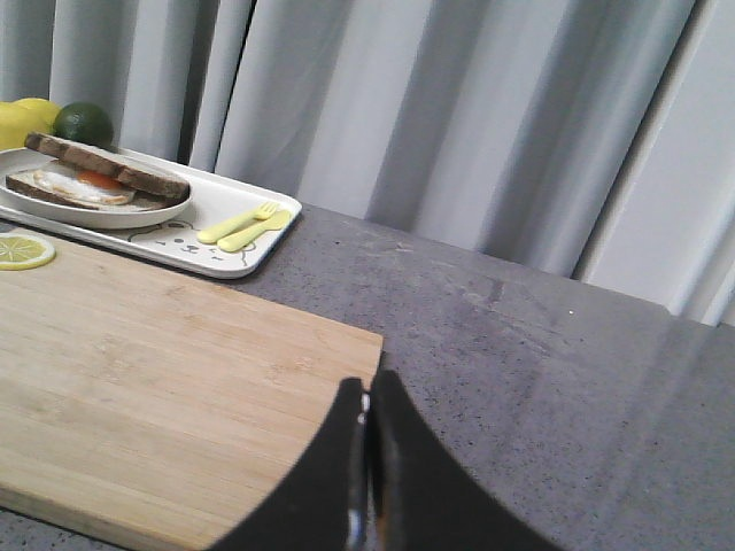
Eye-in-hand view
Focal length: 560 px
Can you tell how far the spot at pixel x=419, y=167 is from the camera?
794 mm

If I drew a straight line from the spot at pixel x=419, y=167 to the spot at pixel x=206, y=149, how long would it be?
301 mm

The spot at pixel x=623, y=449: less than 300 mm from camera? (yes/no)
no

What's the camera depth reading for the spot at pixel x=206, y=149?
795 mm

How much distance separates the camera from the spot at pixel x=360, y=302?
561 mm

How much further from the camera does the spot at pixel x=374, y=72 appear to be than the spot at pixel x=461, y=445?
347 mm

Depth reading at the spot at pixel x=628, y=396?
523 mm

